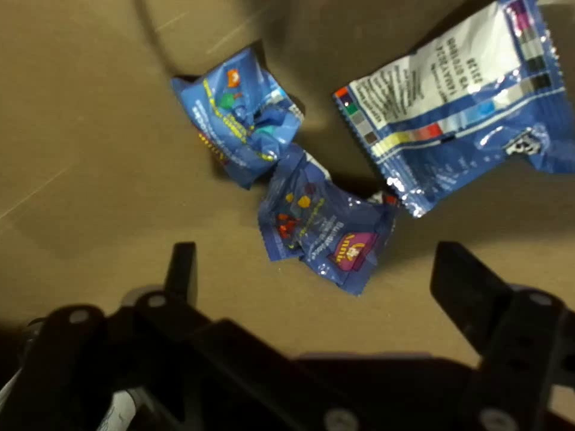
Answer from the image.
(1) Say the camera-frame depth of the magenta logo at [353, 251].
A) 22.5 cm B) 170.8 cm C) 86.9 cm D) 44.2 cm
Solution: A)
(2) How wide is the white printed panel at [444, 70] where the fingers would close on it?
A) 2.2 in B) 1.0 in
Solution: B)
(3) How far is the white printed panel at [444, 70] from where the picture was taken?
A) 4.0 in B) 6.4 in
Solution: B)
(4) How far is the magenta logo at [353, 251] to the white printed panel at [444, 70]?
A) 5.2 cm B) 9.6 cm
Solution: B)
